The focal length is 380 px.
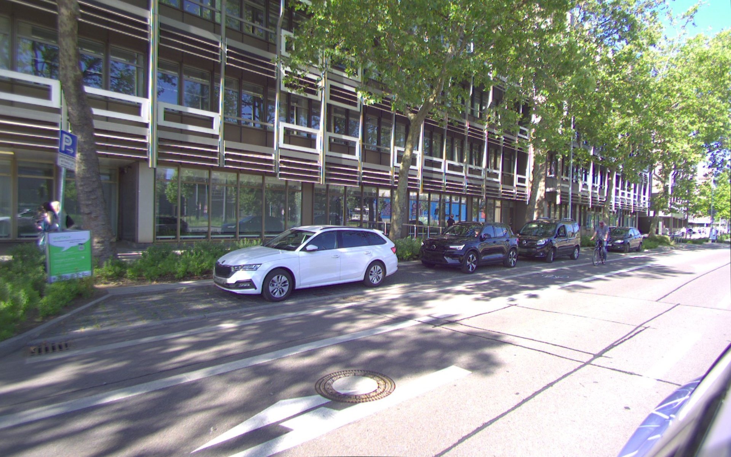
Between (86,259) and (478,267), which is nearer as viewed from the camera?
(86,259)

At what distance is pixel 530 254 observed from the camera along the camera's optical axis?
1555 cm

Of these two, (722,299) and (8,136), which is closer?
(722,299)

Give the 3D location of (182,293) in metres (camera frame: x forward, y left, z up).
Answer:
(7.93, 3.73, -1.40)

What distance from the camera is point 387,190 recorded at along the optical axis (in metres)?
24.1

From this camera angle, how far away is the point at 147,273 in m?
8.58

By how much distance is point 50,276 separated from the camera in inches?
260

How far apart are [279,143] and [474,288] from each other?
1121 cm

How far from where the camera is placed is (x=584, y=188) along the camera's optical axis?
34.9 m

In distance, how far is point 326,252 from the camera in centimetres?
837

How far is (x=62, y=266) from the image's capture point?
22.2 feet

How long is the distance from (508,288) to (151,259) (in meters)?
8.76

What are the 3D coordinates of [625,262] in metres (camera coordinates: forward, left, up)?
(15.67, -10.98, -1.55)

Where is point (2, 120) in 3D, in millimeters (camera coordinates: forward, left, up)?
(11105, 10537, 2931)

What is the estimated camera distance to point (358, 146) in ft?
65.6

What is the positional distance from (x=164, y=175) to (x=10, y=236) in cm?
577

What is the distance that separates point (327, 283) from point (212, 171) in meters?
10.8

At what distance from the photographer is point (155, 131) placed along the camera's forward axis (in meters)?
13.6

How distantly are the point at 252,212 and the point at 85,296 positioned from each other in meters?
19.4

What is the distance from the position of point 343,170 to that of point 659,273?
14280 mm

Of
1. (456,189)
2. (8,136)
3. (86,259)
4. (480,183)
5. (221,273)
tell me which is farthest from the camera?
(480,183)

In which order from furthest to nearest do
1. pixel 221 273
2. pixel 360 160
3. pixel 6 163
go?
1. pixel 360 160
2. pixel 6 163
3. pixel 221 273

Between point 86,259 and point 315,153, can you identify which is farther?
point 315,153
